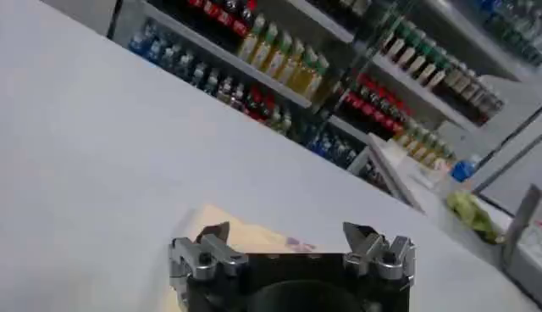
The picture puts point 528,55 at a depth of 1.43 m.
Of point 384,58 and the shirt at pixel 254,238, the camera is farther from point 384,58.
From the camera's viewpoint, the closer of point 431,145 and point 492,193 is point 431,145.
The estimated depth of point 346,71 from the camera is 1.24 m.
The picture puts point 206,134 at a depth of 0.48 m.
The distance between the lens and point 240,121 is 0.60 m.
